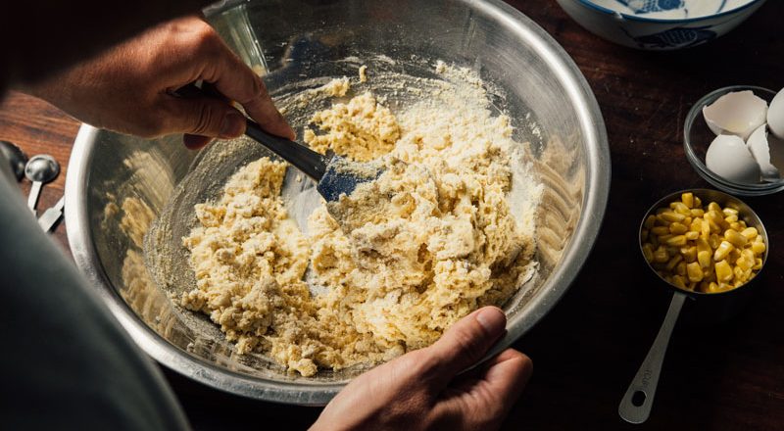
(1) For my lab report, what is the width of the metal measuring spoon located at <40, 175>?
Solution: 0.8 inches
(2) Which is the far one, the metal measuring cup or the metal measuring spoon located at <40, 175>?
A: the metal measuring spoon
B: the metal measuring cup
Solution: A
(3) Need to know how long the metal measuring cup is before moving on.
A: 10.3 inches
B: 5.8 inches
C: 18.2 inches
Solution: B
(4) check: width of the white egg shell half located at <736, 114> < 0.8 inches?
A: Yes
B: No
Solution: B
